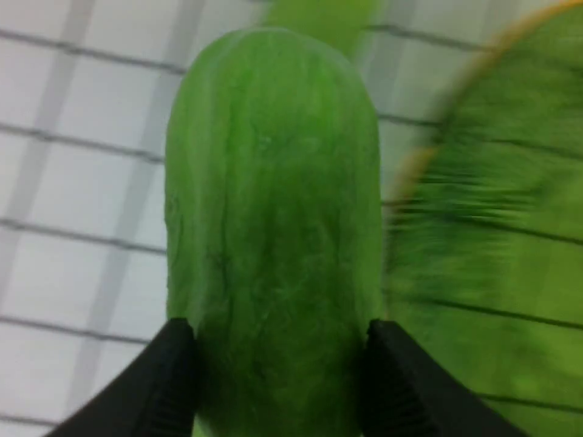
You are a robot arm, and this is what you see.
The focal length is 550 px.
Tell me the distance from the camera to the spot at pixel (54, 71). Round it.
Roughly 9 inches.
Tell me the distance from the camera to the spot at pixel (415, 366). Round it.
Roughly 4 inches.
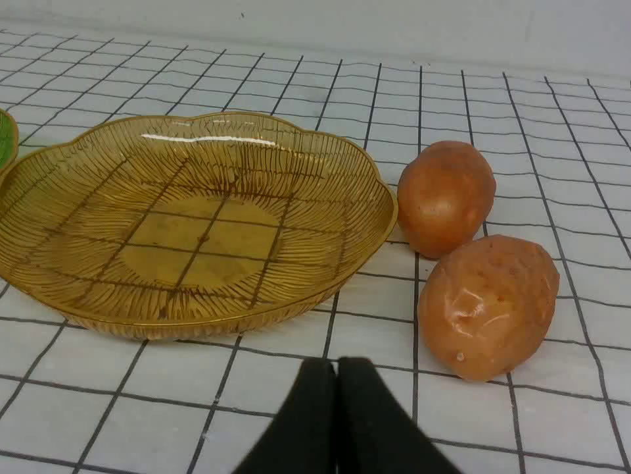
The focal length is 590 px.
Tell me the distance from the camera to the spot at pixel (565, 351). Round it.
Roughly 13 inches.
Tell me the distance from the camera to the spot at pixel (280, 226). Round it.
Roughly 17 inches.
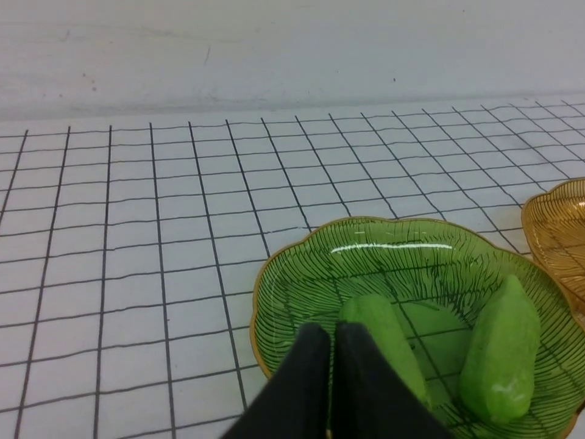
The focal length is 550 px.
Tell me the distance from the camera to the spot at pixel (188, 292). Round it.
Roughly 18 inches.
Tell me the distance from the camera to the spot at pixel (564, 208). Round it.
Roughly 22 inches.
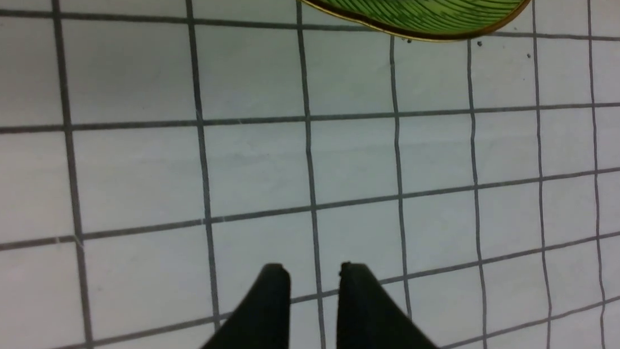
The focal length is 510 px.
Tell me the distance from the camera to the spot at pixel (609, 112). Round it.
Roughly 13 inches.
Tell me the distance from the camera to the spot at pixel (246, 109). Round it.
Roughly 8 inches.
